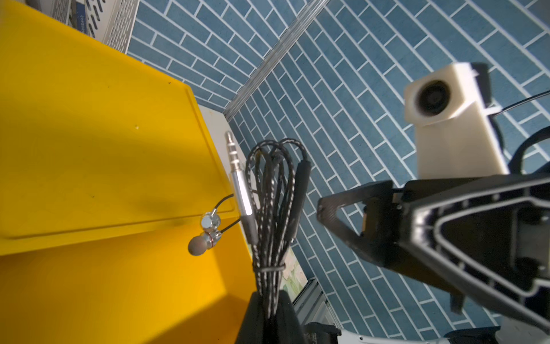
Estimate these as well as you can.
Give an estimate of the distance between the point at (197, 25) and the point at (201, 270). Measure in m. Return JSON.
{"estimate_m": 0.601}
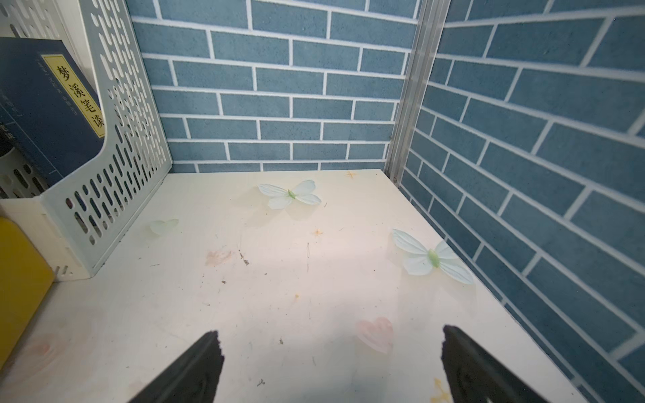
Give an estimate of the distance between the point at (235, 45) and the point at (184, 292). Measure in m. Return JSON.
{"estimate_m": 0.352}
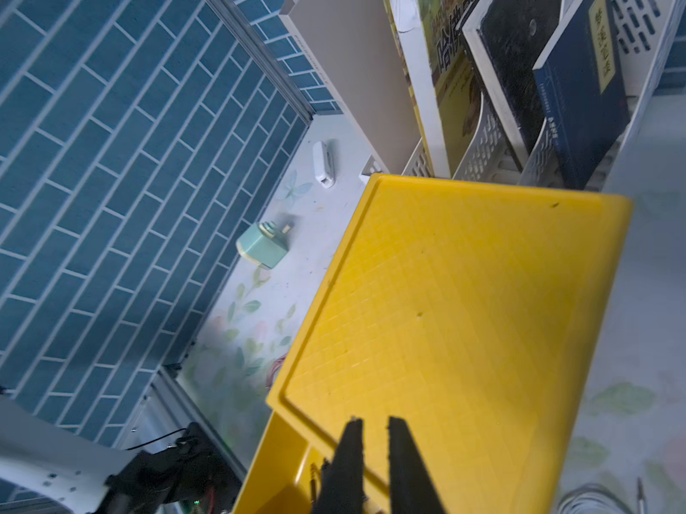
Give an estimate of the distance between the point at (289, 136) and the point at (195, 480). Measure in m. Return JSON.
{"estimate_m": 0.750}
